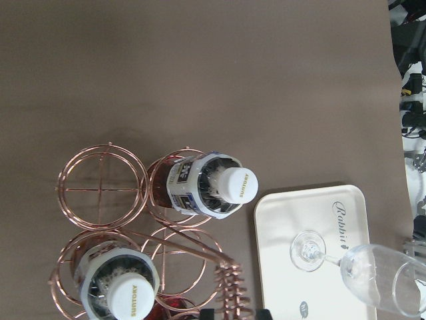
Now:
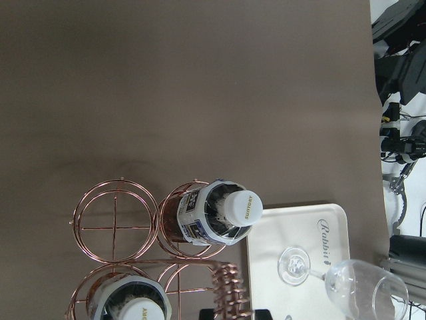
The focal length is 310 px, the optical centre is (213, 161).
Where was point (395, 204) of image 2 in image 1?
[420, 182]
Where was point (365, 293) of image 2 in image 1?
[386, 279]
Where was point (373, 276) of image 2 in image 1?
[394, 261]
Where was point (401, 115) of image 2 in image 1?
[423, 87]
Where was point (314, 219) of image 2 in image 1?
[329, 202]
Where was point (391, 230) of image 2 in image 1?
[415, 210]
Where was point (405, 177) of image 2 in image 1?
out of view
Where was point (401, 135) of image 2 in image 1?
[424, 108]
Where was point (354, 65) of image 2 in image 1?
[369, 34]
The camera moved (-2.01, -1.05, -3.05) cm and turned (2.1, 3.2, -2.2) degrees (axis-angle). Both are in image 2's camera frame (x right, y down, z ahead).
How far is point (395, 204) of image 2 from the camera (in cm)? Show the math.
Match in image 1: (420, 182)
Lens distortion: small
With the camera's turn undone = (420, 182) rotated by (-2.1, -3.2, 2.2) degrees = (395, 200)
Shift in y = 200 - 204 = -4 px, too small to triangulate
Estimated depth ~ 83.0 cm
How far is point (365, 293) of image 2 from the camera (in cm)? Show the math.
Match in image 1: (386, 279)
Lens distortion: small
With the camera's turn undone = (386, 279) rotated by (-2.1, -3.2, 2.2) degrees = (362, 295)
Shift in x = 362 - 365 = -3 px, too small to triangulate
Estimated depth ~ 38.5 cm
